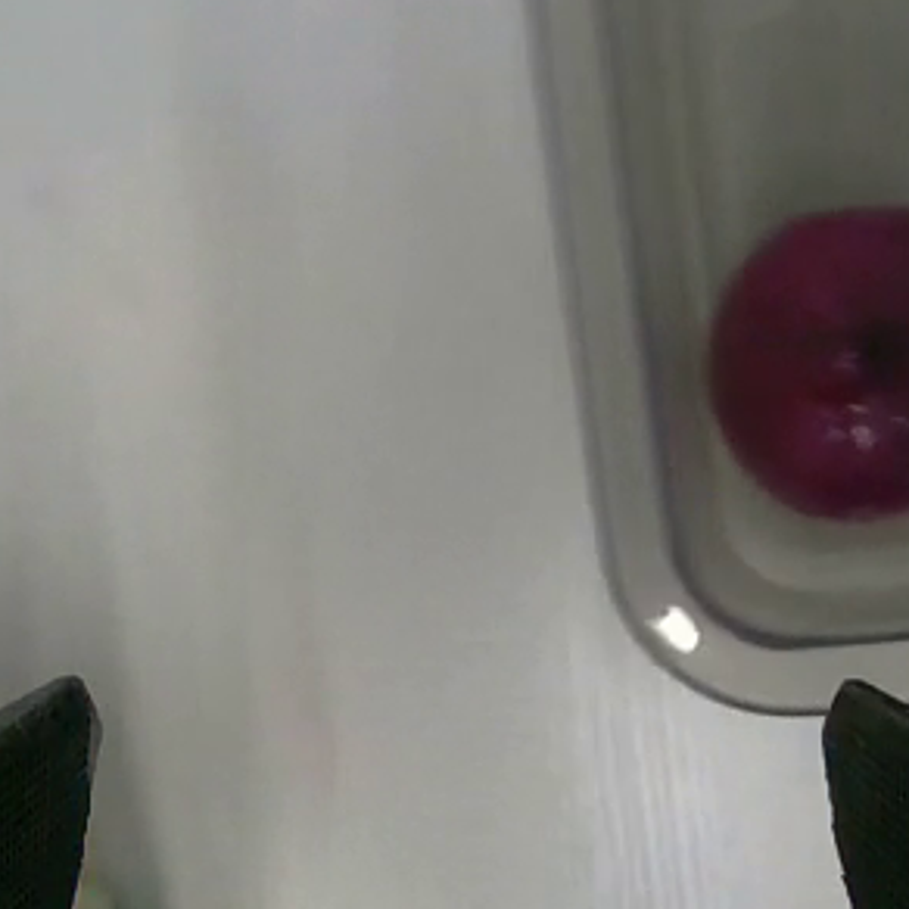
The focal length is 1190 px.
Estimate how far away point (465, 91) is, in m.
0.390
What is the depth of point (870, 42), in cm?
33.6
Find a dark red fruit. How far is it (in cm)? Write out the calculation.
Position in the image: (870, 350)
Edge pixels: (871, 210), (871, 515)
Size in the image = 515 - 210 = 305 px
Real size ≈ 7.7 cm
Distance from the camera = focal length × real size / size in the image = 1190 × 7.7 / 305 = 30.0 cm
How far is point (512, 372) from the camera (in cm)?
38.9
